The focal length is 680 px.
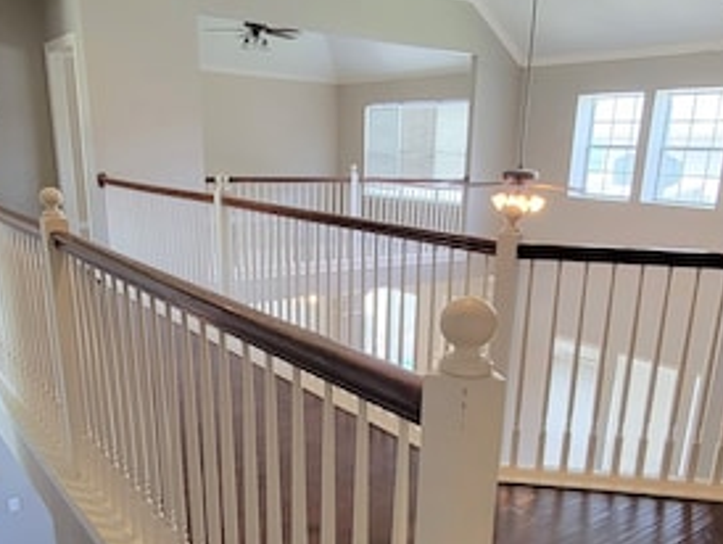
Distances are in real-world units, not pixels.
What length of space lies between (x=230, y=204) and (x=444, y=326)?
3.52m

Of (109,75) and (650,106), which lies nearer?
(109,75)

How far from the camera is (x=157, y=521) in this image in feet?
6.28

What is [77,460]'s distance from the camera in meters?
2.48

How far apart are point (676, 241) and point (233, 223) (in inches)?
201

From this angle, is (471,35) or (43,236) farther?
(471,35)

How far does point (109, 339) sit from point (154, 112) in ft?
13.6

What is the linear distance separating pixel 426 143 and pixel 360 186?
3.73 m

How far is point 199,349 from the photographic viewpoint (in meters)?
1.56

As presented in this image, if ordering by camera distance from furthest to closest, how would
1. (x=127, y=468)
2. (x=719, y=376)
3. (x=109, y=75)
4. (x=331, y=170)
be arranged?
1. (x=331, y=170)
2. (x=109, y=75)
3. (x=719, y=376)
4. (x=127, y=468)

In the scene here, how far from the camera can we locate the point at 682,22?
267 inches

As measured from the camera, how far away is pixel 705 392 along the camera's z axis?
2564mm

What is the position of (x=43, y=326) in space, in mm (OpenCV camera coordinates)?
(-1214, 231, 2651)

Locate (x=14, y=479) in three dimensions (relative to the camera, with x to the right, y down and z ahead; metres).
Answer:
(-3.07, 1.87, 5.92)

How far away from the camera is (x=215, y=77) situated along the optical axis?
987cm

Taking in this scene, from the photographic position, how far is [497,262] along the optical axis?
2.48 meters

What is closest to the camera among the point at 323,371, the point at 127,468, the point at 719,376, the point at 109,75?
the point at 323,371

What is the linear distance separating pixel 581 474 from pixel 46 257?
6.94 ft

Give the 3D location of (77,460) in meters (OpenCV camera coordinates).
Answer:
(-1.05, 0.72, 2.48)

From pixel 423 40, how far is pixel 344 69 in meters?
3.28

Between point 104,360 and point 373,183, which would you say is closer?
point 104,360

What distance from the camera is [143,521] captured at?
1997mm

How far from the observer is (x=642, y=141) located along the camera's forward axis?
7.48 meters
